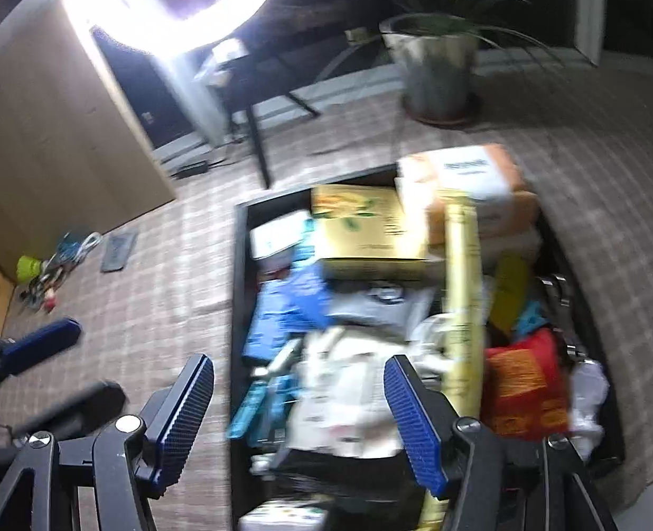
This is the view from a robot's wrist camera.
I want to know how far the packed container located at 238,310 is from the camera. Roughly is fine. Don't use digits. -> Twenty-eight centimetres.
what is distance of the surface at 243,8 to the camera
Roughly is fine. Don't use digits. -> Twenty-eight centimetres.
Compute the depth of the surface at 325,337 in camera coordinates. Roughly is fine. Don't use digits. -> Twenty-two centimetres.
